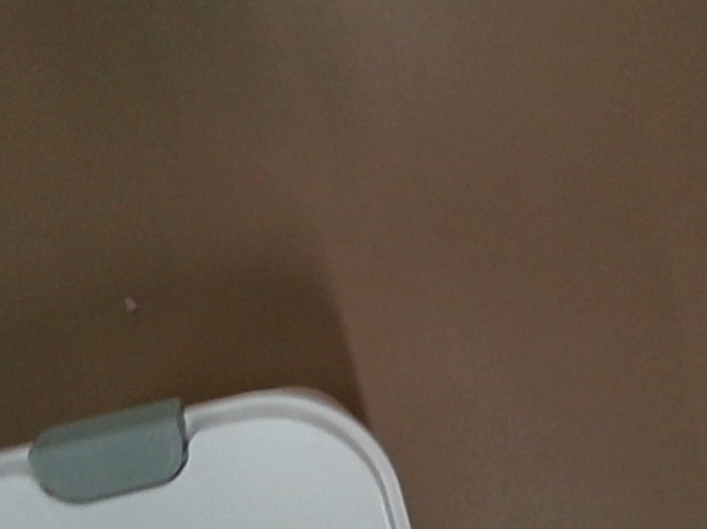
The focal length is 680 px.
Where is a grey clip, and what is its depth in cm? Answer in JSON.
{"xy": [108, 449], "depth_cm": 28.6}
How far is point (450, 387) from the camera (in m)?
0.460
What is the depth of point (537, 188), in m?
0.452
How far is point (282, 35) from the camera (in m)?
0.423
